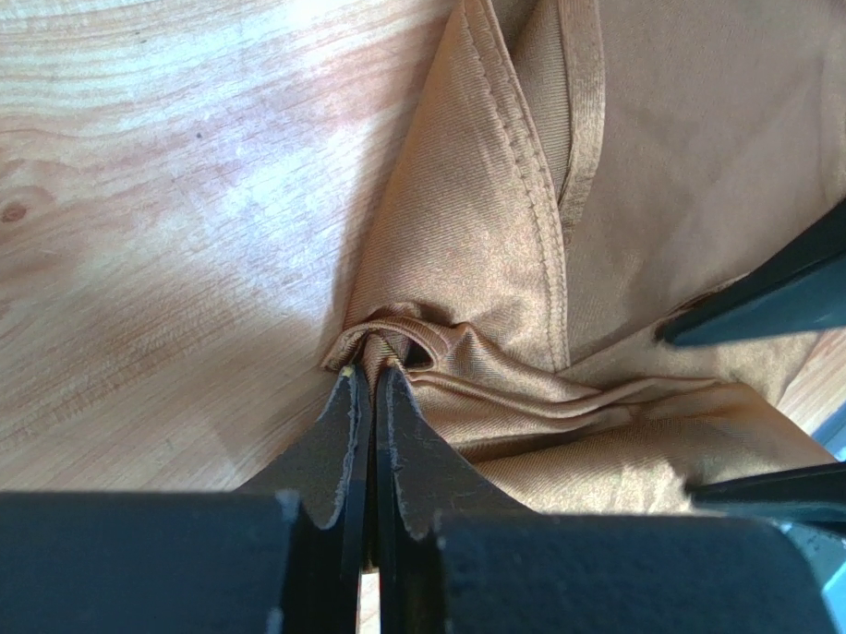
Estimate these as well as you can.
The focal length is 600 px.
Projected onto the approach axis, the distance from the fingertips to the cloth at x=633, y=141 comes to 8 centimetres.
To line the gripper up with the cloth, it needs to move 8 centimetres right.
